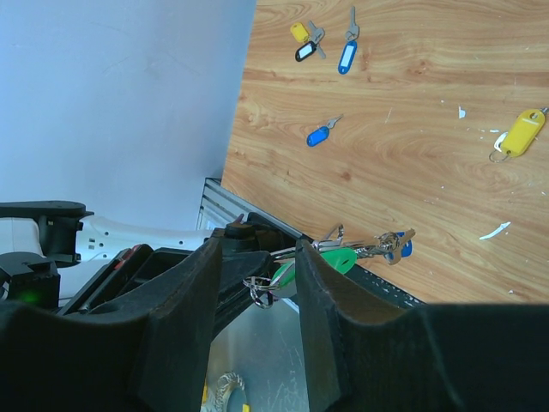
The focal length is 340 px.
sideways move to the blue-tagged key at <321, 133>: Right: 85 millimeters.
fingertip approach distance the blue-tagged key at <321, 133>: 352 millimeters.
